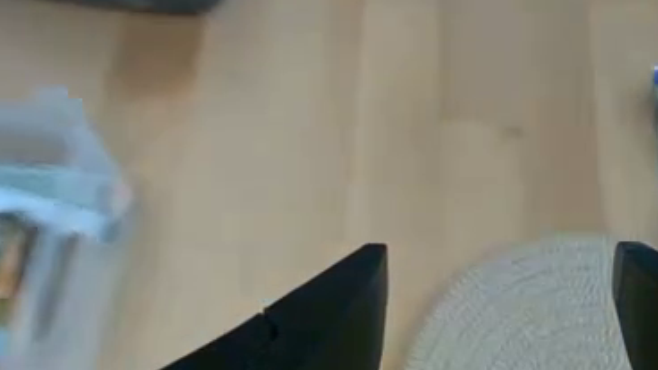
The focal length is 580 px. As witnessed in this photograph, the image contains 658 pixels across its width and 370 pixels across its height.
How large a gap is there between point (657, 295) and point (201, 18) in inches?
12.91

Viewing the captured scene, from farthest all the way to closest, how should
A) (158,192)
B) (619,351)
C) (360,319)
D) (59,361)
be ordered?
1. (158,192)
2. (59,361)
3. (619,351)
4. (360,319)

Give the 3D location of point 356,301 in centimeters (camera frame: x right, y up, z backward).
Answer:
(0.4, -1.6, -8.3)

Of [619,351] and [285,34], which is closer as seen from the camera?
[619,351]

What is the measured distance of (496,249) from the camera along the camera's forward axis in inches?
11.62

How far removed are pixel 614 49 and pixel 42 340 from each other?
345 millimetres

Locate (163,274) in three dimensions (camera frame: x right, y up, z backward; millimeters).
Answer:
(-80, -44, -307)

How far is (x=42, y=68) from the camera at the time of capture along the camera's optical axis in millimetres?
355

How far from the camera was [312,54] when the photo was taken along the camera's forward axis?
13.64 inches

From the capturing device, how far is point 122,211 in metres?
0.31

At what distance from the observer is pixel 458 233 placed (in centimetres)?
30.1

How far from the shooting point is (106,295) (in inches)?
11.98

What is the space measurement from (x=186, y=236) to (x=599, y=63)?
0.26 metres

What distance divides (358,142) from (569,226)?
124 millimetres

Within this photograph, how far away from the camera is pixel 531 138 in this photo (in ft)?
1.04

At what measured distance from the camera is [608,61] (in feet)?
1.08

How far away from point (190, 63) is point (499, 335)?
8.99 inches

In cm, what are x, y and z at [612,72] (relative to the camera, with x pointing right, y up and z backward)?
(17.1, 6.8, -32.6)

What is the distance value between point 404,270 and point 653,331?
0.22 metres

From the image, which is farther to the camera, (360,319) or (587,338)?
(587,338)

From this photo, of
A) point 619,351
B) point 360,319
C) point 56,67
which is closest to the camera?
point 360,319

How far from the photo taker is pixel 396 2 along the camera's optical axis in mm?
355

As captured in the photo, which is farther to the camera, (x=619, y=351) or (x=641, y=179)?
(x=641, y=179)
